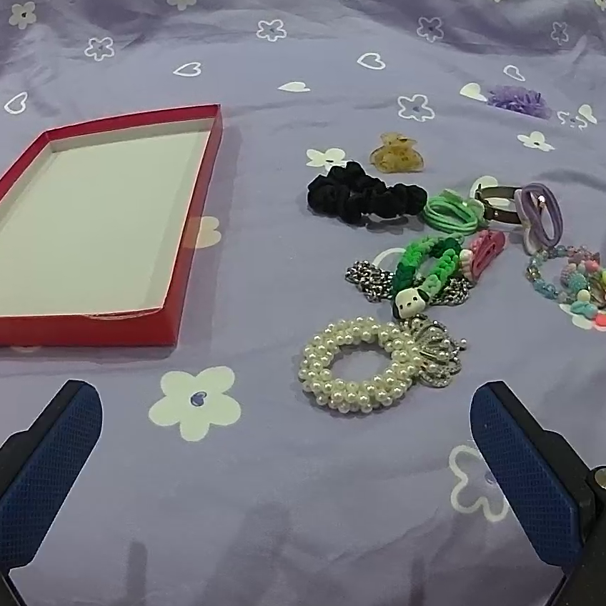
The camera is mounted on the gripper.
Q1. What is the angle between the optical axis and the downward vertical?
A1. 43 deg.

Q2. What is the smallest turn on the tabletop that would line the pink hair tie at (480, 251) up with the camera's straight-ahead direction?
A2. 38 deg.

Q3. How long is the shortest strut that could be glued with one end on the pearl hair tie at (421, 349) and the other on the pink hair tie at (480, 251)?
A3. 2.0 in.

